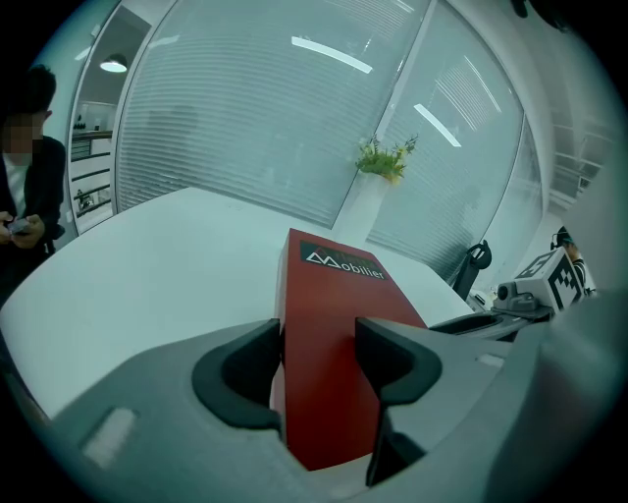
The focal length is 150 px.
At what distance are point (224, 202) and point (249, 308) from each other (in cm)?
38.5

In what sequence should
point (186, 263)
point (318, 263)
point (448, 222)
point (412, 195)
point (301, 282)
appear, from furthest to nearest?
1. point (448, 222)
2. point (412, 195)
3. point (186, 263)
4. point (318, 263)
5. point (301, 282)

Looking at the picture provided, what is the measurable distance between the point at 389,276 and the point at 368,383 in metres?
0.13

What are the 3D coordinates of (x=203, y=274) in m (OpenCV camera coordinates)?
(-0.161, 0.035, 0.182)

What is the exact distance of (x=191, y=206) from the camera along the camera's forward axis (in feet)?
1.03

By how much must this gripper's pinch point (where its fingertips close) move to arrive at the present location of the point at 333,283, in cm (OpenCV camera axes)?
(0.8, -2.3, 2.0)

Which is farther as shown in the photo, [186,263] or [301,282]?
[186,263]

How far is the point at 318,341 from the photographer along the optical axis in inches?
3.56

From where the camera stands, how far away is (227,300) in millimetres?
170

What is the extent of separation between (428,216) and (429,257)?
28.4 cm

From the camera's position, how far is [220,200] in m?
0.41

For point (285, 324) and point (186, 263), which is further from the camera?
point (186, 263)

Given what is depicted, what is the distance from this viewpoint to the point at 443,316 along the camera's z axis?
1.106 feet

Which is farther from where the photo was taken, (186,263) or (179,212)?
(179,212)

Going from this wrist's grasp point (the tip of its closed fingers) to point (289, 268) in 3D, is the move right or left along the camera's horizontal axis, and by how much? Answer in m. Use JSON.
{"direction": "left", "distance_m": 0.030}

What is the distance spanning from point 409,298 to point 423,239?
49.1cm

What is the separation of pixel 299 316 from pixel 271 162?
1.650 ft

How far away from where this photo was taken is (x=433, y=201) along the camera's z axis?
23.09 inches

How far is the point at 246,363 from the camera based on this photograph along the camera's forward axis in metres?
0.05

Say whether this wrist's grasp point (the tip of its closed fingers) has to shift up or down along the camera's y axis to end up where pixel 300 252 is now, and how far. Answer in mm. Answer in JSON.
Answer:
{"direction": "up", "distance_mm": 50}

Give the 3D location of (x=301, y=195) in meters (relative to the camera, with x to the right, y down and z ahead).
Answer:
(-0.050, -0.194, 0.514)

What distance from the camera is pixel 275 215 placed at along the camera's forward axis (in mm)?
476

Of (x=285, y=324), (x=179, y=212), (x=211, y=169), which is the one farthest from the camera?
(x=211, y=169)

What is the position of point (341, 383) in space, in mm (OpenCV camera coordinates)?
(16, 81, 71)

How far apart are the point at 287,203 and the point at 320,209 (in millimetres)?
126

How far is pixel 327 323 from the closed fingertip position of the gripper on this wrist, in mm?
8

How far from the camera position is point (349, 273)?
0.15m
